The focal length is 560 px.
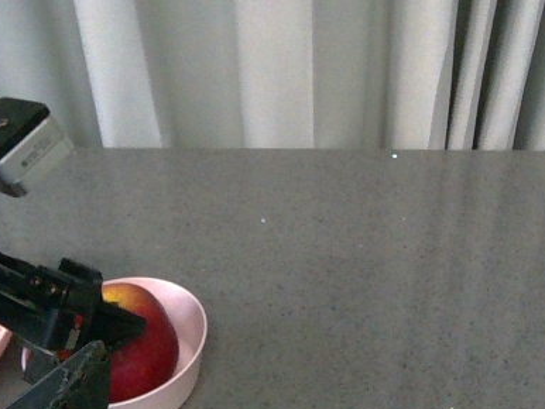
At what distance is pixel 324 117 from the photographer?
70.0 centimetres

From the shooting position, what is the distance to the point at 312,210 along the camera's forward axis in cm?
59.5

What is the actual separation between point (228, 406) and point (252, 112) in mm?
425

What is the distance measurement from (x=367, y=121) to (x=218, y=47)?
8.16 inches

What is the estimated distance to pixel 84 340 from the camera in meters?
0.321

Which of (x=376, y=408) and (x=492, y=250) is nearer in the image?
(x=376, y=408)

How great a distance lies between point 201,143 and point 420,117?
287 millimetres

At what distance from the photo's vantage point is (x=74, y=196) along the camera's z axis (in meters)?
0.634

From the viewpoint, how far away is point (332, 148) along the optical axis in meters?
0.731

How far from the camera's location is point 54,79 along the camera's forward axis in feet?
2.390

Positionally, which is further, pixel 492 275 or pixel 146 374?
pixel 492 275

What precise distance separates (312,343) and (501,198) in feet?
1.025

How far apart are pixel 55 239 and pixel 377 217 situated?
0.322m

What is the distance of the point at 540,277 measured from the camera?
48.5 centimetres

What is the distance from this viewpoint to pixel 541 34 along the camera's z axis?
622mm

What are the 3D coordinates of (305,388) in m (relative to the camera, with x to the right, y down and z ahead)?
(0.023, 0.128, 0.385)

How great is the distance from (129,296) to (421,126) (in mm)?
449

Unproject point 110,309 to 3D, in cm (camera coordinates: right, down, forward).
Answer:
(-9.7, 6.3, 33.9)

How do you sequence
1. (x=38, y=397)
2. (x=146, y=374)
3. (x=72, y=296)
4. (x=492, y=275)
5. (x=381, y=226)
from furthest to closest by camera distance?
(x=381, y=226), (x=492, y=275), (x=146, y=374), (x=72, y=296), (x=38, y=397)

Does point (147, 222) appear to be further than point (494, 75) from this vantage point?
No

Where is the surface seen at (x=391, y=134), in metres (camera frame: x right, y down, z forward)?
(0.152, -0.089, 0.718)

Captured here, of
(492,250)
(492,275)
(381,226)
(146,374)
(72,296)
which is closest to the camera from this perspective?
(72,296)

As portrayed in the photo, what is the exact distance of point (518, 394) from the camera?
374 mm
